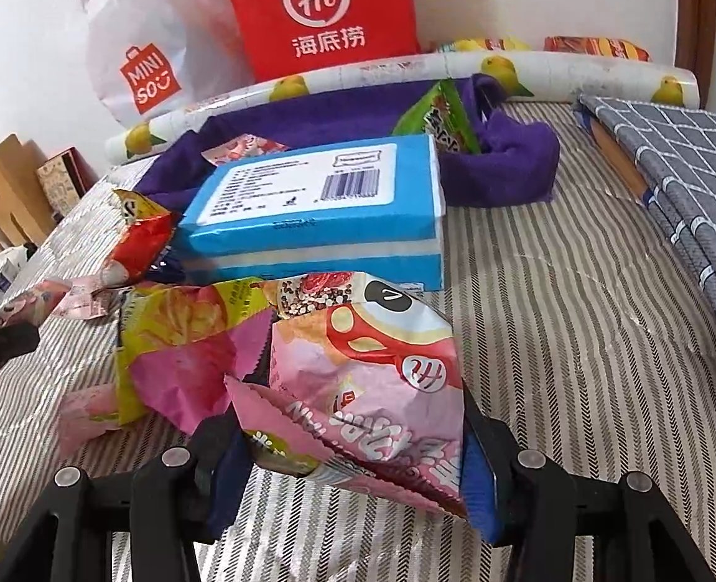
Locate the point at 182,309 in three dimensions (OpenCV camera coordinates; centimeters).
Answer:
(-8.7, 0.9, 17.7)

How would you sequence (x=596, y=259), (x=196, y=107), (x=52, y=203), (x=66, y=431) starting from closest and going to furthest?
(x=66, y=431) < (x=596, y=259) < (x=196, y=107) < (x=52, y=203)

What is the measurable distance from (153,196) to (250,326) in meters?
0.19

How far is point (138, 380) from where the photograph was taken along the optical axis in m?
0.15

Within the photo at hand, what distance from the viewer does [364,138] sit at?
1.200 ft

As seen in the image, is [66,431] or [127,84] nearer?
[66,431]

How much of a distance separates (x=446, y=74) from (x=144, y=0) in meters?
0.41

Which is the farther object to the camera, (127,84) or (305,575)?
(127,84)

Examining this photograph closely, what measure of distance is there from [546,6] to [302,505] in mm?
653

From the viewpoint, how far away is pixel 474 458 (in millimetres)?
82

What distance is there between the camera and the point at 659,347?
0.505 ft

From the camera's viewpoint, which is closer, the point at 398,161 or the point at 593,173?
the point at 398,161

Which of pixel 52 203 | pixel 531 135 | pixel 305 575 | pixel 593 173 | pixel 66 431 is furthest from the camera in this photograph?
pixel 52 203

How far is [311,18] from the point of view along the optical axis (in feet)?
1.28

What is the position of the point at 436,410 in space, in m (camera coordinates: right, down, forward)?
(0.018, 0.027, 0.084)

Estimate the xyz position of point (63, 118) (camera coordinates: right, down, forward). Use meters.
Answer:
(-0.678, -0.395, 0.618)

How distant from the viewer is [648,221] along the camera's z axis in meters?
0.22

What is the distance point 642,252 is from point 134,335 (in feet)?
0.97

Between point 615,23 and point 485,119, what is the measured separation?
382mm

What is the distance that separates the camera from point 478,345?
0.18 m

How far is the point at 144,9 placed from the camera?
34.4 cm

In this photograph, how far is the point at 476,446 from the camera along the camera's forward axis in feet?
0.27
